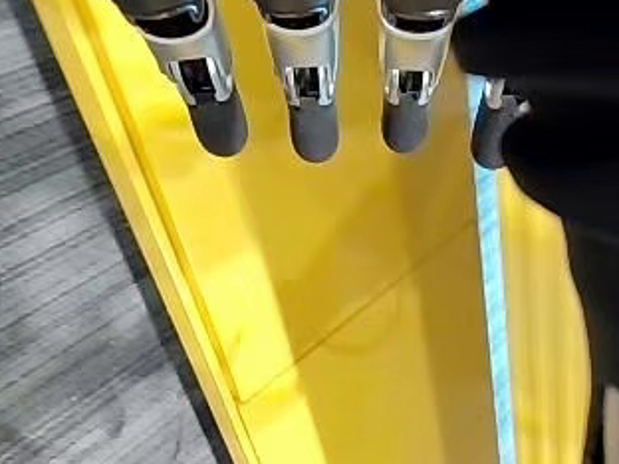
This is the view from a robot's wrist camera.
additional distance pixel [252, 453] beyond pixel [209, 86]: 47.5 cm
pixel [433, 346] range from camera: 79.6 cm
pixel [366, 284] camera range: 69.4 cm
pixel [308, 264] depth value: 63.5 cm
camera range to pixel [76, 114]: 66.0 cm
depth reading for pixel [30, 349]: 65.4 cm
